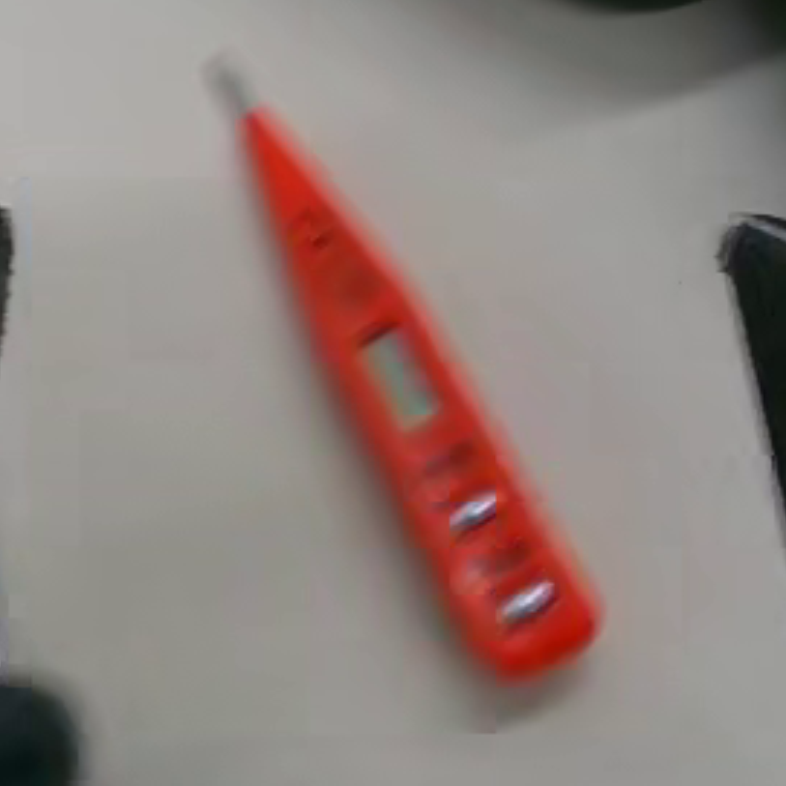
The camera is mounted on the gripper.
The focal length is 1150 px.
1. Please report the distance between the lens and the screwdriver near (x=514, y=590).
16.8 cm
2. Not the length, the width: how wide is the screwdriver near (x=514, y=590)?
1.9 cm
